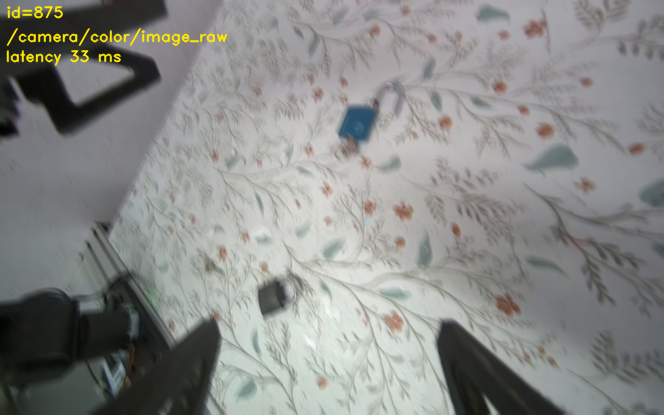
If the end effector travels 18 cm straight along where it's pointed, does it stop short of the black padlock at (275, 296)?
No

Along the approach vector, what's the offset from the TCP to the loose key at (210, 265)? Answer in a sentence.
The gripper's remaining advance to be level with the loose key at (210, 265) is 20.0 cm.

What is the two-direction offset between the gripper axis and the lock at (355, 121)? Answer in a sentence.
Centering the claw on the lock at (355, 121) means moving it 3.3 cm right and 4.4 cm up.

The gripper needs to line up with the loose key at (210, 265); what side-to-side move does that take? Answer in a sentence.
Centering the tool tip on the loose key at (210, 265) calls for a sideways translation of 16.9 cm left.

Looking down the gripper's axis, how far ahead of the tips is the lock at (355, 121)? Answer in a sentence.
In the gripper's forward direction, the gap from the tips to the lock at (355, 121) measures 21.5 cm.

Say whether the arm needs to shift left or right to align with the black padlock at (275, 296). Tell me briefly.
The black padlock at (275, 296) lies to the gripper's left.

